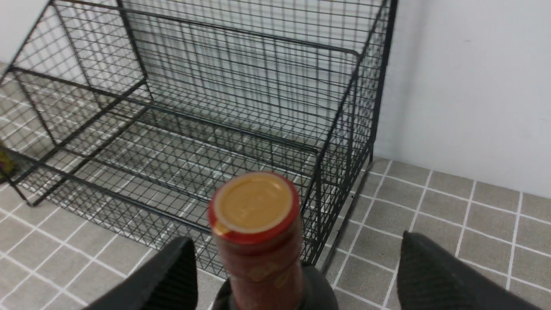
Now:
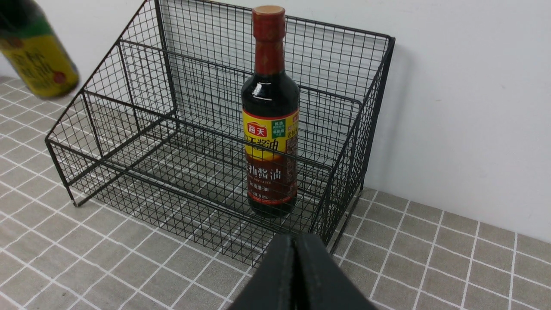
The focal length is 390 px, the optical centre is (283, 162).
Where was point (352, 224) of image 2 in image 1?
[360, 207]
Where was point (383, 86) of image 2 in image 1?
[391, 28]
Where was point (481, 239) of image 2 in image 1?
[525, 216]
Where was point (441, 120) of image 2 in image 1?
[471, 67]
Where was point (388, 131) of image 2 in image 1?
[400, 86]
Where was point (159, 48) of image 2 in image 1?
[112, 6]
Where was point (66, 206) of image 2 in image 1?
[19, 208]
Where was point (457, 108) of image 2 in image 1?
[493, 49]
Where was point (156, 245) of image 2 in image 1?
[120, 250]
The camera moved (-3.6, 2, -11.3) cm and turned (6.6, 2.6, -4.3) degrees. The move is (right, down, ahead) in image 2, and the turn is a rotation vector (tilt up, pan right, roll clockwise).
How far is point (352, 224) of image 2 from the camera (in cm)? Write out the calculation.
Same point in image 1: (360, 207)
Lens distortion: small
Corrected for the turn = (360, 207) rotated by (-6.6, -2.6, 4.3) degrees = (338, 258)
Parallax in y = 258 − 224 = 34 px
Pixels from centre = 258 − 162 = 96 px
Depth = (focal length × move down − pixels from centre × move ahead) ÷ parallax = (390 × 2 − 96 × (-11.3)) ÷ 34 = (780 − (-1084.8)) ÷ 34 = 1864.8 ÷ 34 = 54.8 cm
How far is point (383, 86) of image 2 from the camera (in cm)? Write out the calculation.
Same point in image 1: (391, 28)
Lens distortion: small
Corrected for the turn = (391, 28) rotated by (-6.6, -2.6, 4.3) degrees = (377, 85)
Parallax in x = 377 − 383 = -6 px, too small to triangulate
Depth by eye ≈ 50.6 cm
